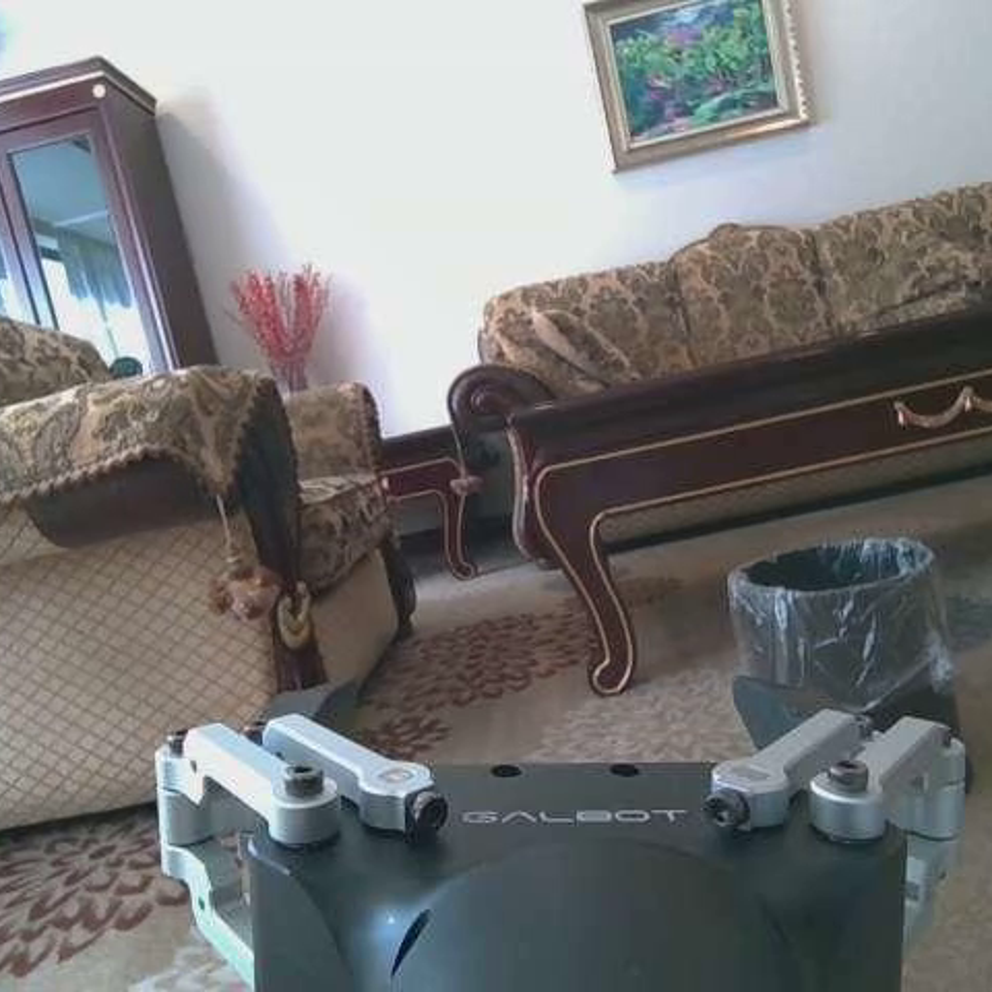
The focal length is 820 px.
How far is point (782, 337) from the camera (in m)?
2.895
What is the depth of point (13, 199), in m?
2.981
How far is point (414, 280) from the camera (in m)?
3.367
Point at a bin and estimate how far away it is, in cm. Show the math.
Position in the image: (838, 616)
Opposite edges: (738, 650), (950, 628)
Apparent size = √((950 − 738)² + (650 − 628)²) = 213 px
True size ≈ 21.8 cm
Depth = focal length × true size / apparent size = 820 × 21.8 / 213 = 83.9 cm
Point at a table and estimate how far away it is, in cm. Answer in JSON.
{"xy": [813, 424], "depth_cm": 132.7}
